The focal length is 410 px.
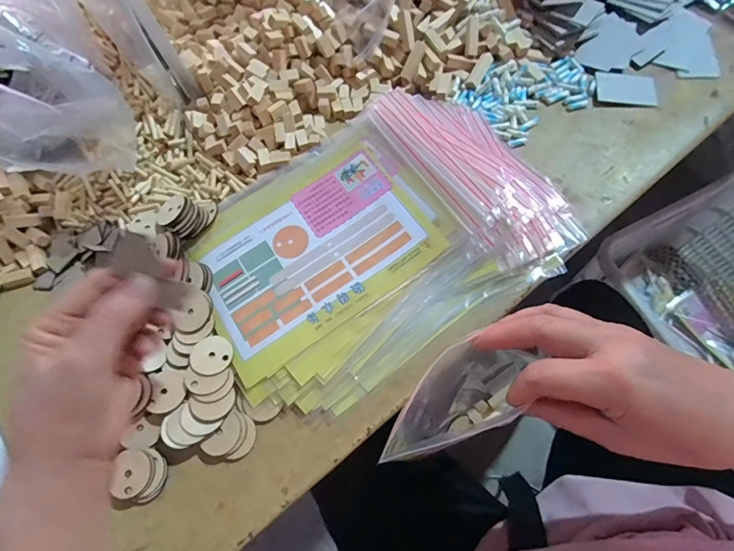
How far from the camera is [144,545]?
1.006 ft

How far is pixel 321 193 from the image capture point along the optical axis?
1.280ft

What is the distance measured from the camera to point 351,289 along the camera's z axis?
353 mm

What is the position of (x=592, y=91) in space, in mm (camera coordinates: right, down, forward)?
(240, -195, 436)

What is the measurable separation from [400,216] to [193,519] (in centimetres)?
29.4

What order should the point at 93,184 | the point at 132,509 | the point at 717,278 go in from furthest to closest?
the point at 717,278, the point at 93,184, the point at 132,509

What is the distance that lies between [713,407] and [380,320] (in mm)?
216

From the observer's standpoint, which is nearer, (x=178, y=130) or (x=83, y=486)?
(x=83, y=486)

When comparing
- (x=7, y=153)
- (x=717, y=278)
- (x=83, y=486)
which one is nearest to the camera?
(x=83, y=486)

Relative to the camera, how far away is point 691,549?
0.969 ft

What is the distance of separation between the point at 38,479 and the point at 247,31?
445 mm

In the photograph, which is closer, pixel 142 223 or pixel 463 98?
pixel 142 223

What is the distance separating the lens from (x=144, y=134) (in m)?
0.432

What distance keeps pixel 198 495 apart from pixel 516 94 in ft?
1.577

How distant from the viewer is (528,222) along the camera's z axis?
0.354 m

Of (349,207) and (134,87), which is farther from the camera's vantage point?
(134,87)

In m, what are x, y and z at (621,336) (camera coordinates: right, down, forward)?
(0.143, 0.034, 0.231)

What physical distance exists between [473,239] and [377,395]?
153 mm

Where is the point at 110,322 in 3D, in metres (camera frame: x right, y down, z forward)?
(-0.144, 0.026, 0.230)

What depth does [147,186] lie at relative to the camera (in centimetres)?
41.8

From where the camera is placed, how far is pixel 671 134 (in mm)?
417

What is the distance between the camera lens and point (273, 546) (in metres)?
0.912

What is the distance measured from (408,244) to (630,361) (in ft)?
0.623
